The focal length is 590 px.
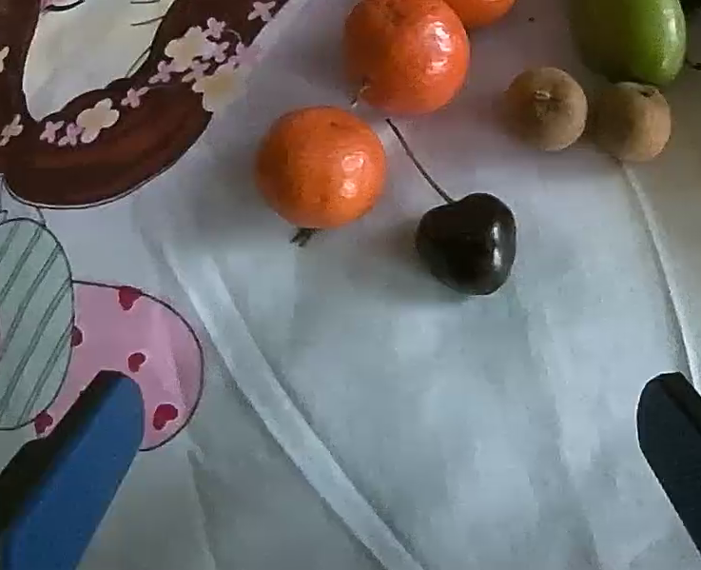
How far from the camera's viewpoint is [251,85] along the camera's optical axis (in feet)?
0.62

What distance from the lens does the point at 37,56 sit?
20.1cm

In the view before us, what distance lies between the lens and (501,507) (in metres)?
0.16

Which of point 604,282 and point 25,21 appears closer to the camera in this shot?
point 604,282

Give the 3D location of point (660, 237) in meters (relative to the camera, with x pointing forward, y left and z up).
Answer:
(0.165, -0.097, 0.013)

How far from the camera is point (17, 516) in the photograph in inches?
2.67

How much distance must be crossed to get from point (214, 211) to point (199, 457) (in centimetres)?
7.7

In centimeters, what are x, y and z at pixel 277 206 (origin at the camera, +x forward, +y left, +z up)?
(16.2, 2.1, 2.2)

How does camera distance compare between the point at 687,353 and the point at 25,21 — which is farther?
the point at 25,21

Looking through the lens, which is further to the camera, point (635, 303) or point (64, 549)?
point (635, 303)

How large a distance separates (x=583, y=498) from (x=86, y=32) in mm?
242

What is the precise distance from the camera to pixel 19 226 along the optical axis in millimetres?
190

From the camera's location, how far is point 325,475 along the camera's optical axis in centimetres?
16.7

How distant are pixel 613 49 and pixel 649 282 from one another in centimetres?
7.4

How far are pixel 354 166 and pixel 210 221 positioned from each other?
5.4cm

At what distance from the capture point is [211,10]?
19.5 centimetres

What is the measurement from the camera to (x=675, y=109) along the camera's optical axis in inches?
6.70

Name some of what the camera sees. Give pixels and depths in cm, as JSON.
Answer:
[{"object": "table", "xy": [485, 508], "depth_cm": 16.0}]
